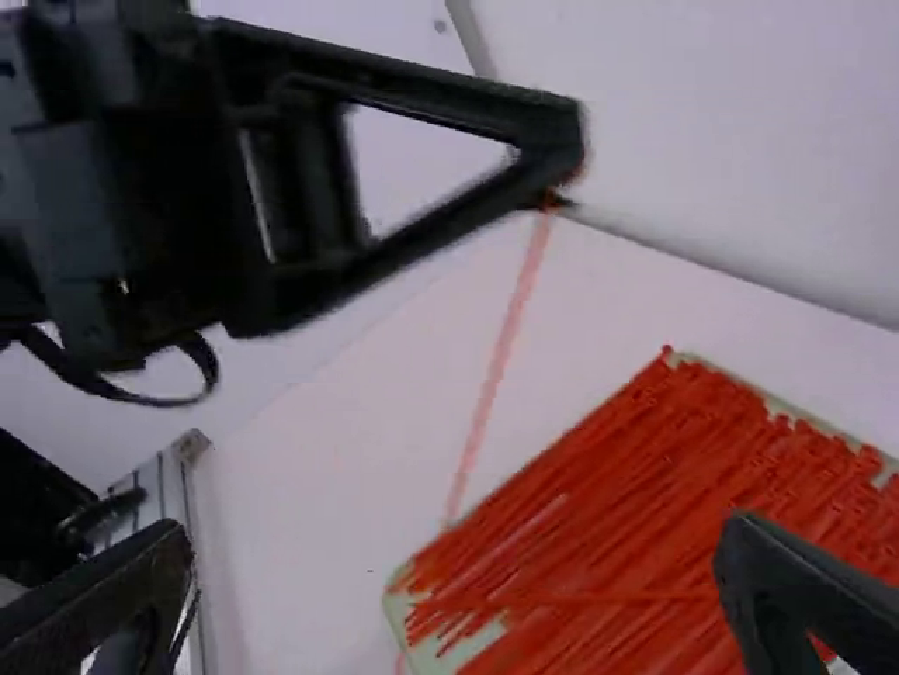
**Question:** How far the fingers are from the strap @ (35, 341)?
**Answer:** roughly 12.4 cm

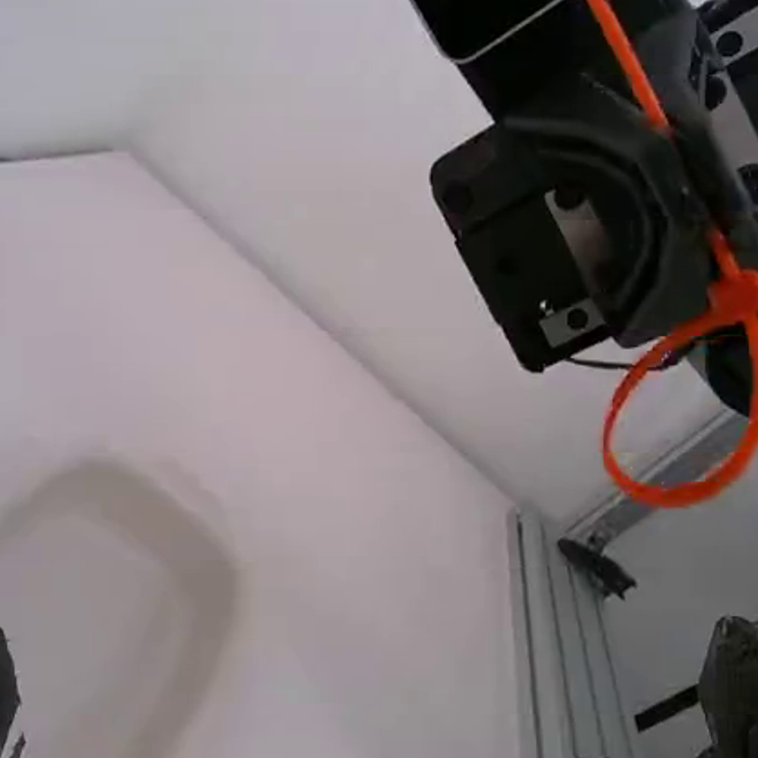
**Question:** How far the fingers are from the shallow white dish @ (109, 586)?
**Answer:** roughly 34.7 cm

